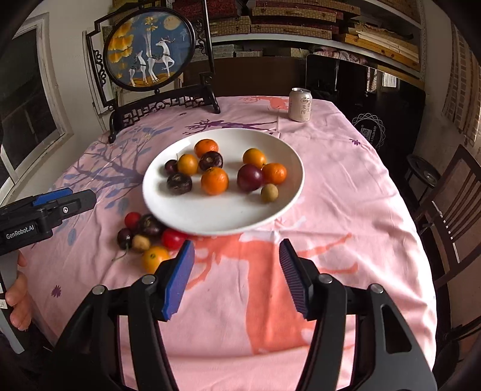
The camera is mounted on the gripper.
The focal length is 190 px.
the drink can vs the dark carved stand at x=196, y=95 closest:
drink can
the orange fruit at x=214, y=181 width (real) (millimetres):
40
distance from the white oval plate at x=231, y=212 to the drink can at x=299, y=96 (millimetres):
375
